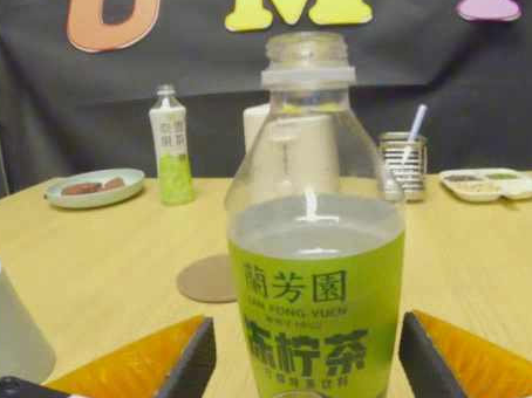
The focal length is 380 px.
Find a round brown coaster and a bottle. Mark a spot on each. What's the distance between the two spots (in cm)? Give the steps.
Round brown coaster: pixel (204, 282), depth ≈ 31.4 cm
Bottle: pixel (314, 197), depth ≈ 10.0 cm
Offset in the image plane ≈ 14.3 cm
Depth offset = 31.4 - 10.0 = 21.4 cm
Straight-line distance = √(offset in the image plane² + depth offset²) = √(14.3² + 21.4²) = 25.7 cm
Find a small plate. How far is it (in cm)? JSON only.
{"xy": [84, 200], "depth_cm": 52.9}
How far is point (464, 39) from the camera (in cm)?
69.0
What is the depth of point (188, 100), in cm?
77.4
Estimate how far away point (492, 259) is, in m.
0.324
